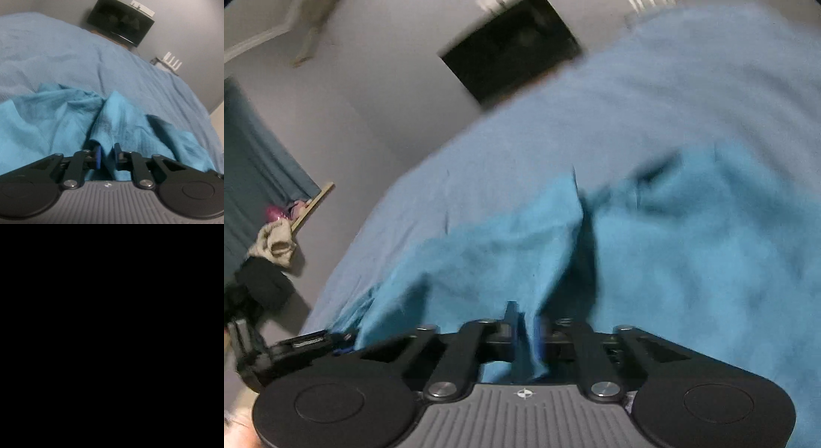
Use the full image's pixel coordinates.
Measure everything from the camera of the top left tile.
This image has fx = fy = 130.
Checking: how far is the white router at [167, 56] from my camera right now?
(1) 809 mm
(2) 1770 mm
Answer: (2) 1770 mm
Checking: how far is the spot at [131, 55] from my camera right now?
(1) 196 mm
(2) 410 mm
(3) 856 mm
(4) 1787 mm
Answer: (3) 856 mm
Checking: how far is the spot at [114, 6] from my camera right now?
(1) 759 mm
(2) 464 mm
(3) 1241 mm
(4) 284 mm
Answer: (3) 1241 mm
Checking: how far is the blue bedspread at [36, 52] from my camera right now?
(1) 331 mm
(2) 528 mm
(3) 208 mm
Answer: (1) 331 mm
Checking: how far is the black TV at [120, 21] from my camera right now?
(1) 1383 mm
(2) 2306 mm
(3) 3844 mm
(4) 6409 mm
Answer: (1) 1383 mm
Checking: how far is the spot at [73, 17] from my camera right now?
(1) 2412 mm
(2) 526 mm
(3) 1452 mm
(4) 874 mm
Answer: (3) 1452 mm
